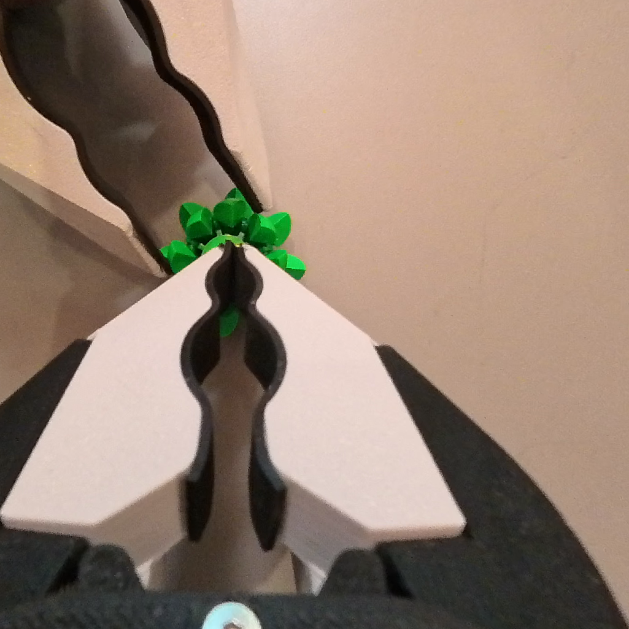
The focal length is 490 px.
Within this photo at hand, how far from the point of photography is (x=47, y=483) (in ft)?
0.21

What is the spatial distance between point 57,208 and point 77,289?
6.5 cm

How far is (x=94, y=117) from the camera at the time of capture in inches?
7.07

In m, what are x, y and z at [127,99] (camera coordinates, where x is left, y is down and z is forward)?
(0.075, -0.085, 0.181)

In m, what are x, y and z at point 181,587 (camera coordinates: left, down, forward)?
(0.051, 0.101, 0.182)

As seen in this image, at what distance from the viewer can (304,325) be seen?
10.1 centimetres

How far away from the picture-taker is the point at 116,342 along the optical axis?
0.09 metres

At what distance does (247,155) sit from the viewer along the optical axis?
135 mm

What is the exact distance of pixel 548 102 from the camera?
0.20 meters

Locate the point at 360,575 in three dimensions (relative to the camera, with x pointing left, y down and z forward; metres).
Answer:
(-0.004, 0.030, 0.061)

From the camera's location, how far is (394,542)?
67 millimetres

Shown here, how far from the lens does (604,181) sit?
0.646 feet

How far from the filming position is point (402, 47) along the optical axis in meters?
0.19
